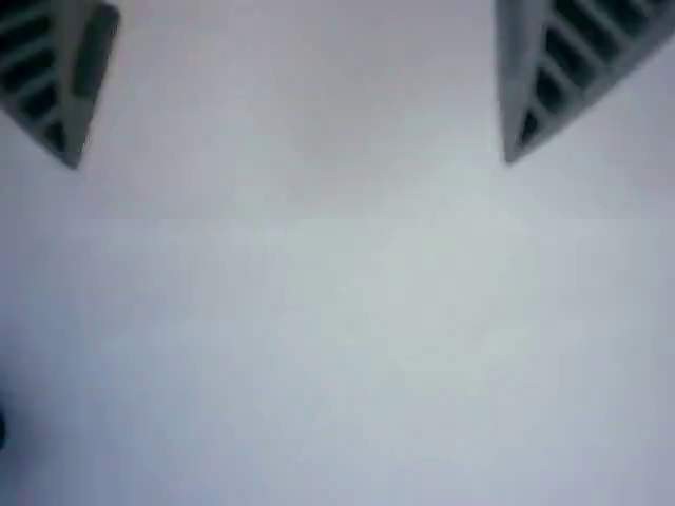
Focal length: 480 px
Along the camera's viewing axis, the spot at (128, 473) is 15.1 cm out.
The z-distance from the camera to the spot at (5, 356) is 16.7 cm.
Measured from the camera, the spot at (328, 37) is 21.2 cm away.
